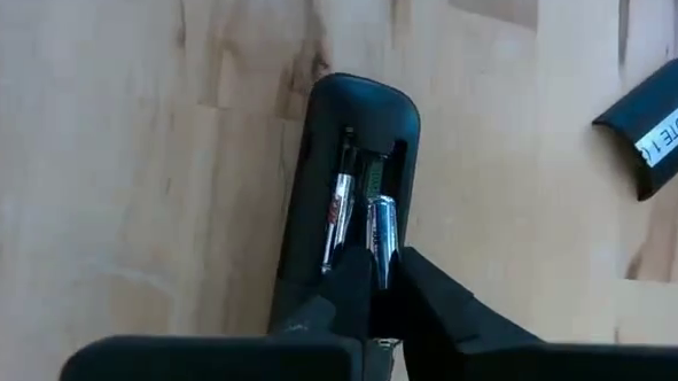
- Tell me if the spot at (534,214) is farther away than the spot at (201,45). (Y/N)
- Y
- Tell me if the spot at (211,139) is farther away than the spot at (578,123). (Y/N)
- N
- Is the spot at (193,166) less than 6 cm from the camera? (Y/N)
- N
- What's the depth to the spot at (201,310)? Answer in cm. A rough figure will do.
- About 11 cm
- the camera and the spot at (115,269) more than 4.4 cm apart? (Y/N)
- Y
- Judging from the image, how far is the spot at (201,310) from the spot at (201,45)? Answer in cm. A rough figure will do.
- About 8 cm
